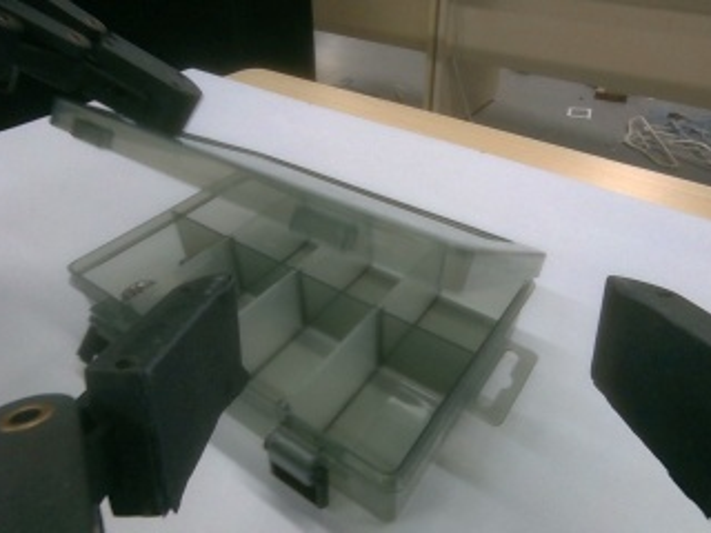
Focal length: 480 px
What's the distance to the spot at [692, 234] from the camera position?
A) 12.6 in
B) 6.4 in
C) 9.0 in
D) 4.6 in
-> A
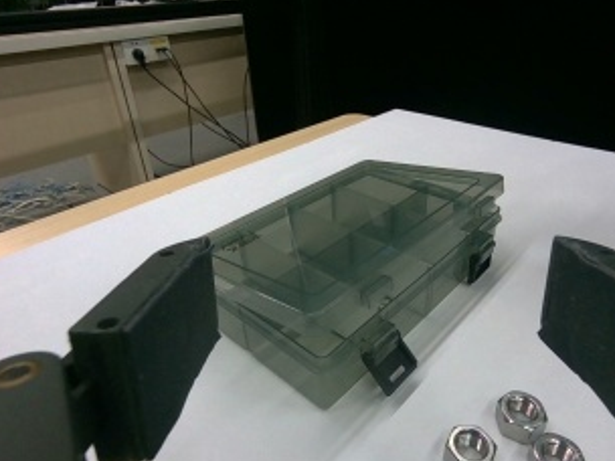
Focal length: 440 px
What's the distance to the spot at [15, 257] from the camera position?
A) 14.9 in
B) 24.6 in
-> A
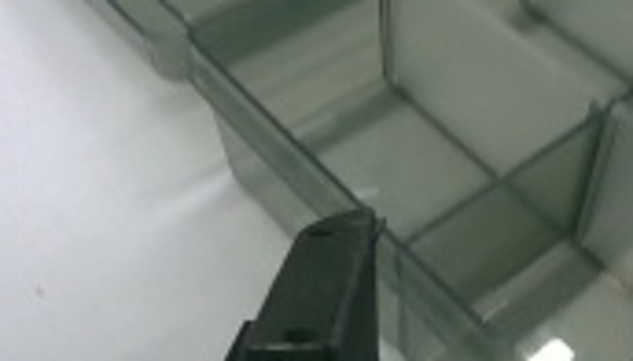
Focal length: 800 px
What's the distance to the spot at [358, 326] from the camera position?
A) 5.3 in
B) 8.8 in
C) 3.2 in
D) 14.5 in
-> C
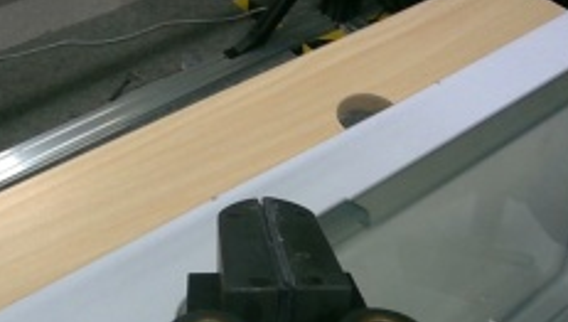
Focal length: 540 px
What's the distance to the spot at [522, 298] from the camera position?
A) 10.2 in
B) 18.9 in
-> A
